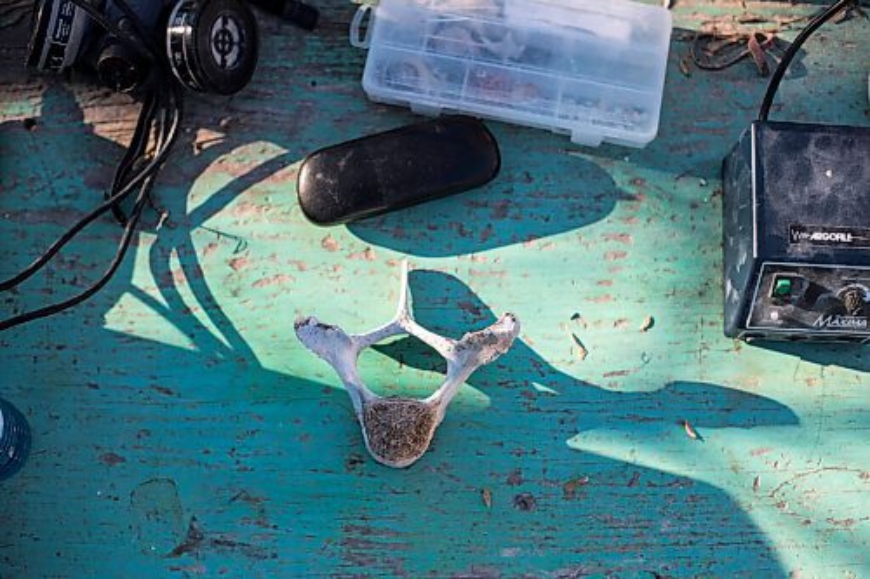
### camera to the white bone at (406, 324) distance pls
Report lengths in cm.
It's about 123.1 centimetres away.

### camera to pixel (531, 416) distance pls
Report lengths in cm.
It's about 124.2 centimetres away.

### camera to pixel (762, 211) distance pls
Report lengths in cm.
It's about 118.3 centimetres away.

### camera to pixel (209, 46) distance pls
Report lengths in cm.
It's about 122.8 centimetres away.

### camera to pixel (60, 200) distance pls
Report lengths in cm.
It's about 128.1 centimetres away.

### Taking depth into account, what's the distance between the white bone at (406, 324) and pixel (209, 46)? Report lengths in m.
It's about 0.256 metres.

